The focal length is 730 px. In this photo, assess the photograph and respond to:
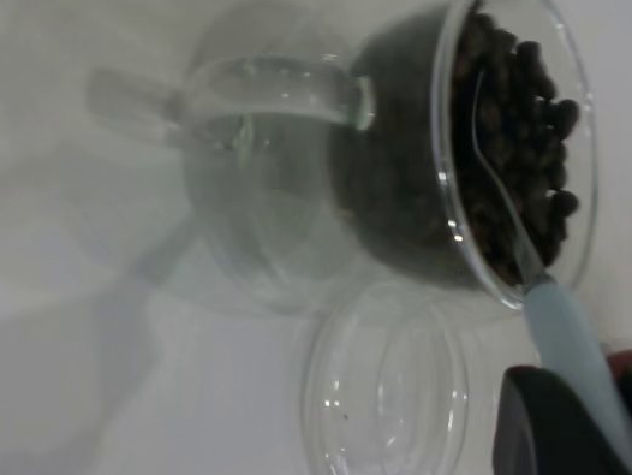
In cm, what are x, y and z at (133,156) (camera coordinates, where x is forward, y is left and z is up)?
(19.6, 4.9, 2.1)

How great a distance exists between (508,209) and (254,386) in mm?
92

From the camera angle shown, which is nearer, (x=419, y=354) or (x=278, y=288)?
(x=278, y=288)

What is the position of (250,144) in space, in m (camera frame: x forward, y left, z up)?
(0.227, 0.020, 0.029)

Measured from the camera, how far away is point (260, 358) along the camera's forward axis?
22.6 cm

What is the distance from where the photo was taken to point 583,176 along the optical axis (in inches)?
16.39

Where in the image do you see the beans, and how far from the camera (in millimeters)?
[507,138], 195 millimeters

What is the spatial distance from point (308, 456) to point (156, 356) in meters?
0.070

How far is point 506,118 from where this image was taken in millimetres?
196

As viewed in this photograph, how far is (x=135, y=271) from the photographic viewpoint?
19.4 cm

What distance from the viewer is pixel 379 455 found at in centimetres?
26.5

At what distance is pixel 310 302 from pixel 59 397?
92 millimetres

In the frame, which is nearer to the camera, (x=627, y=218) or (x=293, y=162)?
(x=293, y=162)

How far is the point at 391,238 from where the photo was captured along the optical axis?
198 millimetres

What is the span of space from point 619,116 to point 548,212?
0.289 meters

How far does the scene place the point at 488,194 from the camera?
7.41 inches

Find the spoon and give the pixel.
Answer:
(531, 268)

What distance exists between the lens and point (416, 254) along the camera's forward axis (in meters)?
0.195
